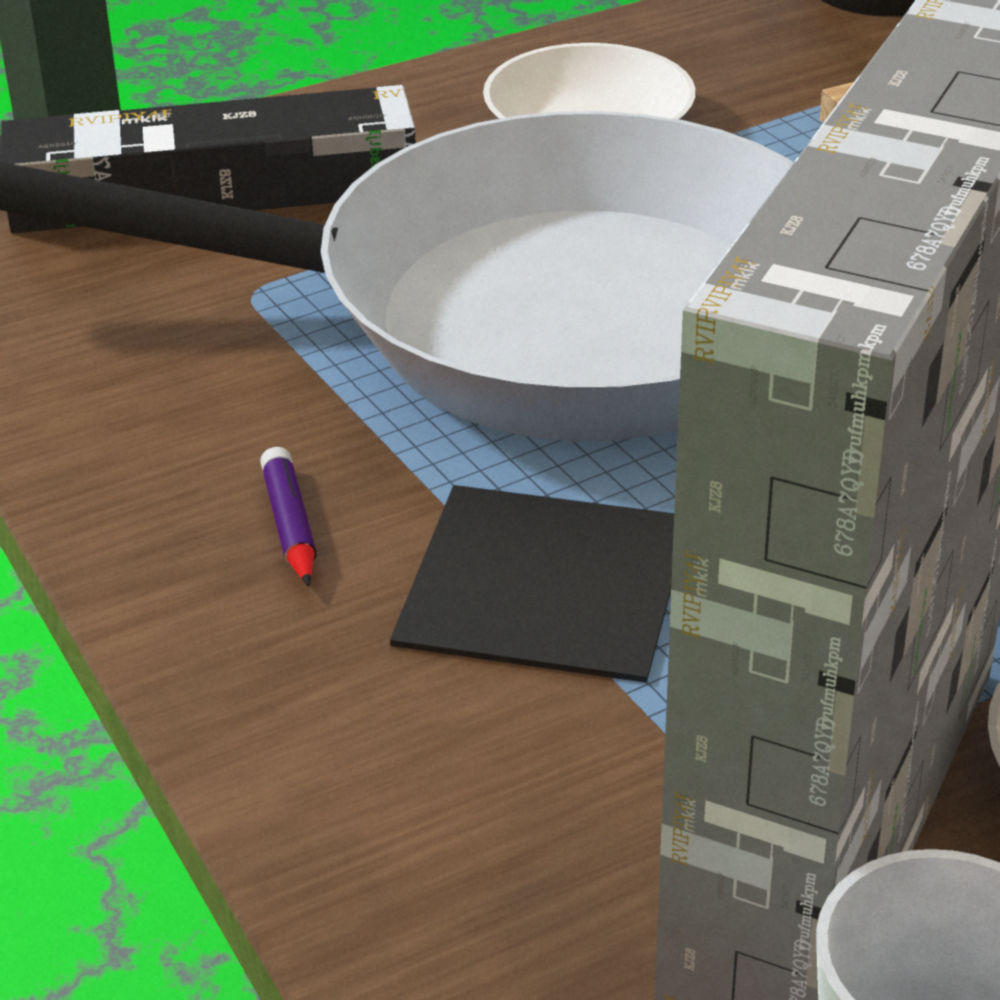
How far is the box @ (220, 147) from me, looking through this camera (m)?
1.073
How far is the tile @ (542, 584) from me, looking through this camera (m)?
0.857
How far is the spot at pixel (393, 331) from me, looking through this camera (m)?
1.001
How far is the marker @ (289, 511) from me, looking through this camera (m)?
0.882
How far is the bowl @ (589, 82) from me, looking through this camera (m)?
1.184
